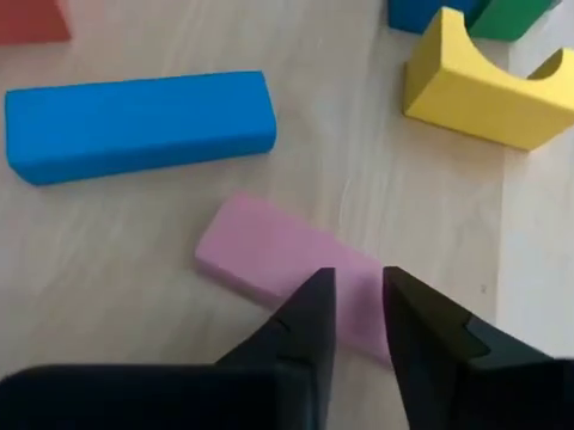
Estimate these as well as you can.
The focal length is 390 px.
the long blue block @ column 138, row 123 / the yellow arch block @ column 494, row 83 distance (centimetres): 12
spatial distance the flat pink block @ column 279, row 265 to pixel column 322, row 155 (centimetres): 4
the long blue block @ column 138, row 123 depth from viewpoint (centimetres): 12
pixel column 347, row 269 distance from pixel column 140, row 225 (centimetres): 6
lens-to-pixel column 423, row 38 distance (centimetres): 15
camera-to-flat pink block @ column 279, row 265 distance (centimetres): 12
